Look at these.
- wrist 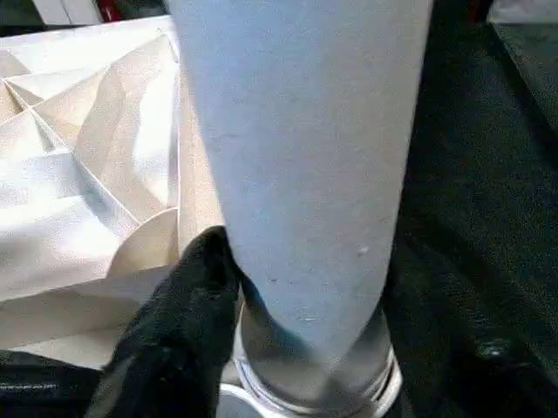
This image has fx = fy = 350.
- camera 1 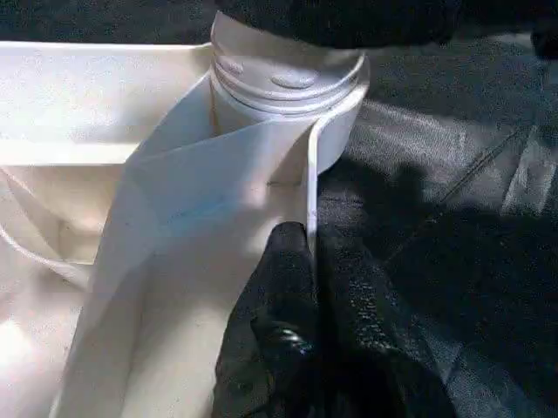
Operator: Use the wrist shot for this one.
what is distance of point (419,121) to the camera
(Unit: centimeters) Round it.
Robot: 35
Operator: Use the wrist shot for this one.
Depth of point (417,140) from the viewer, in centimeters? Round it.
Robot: 33
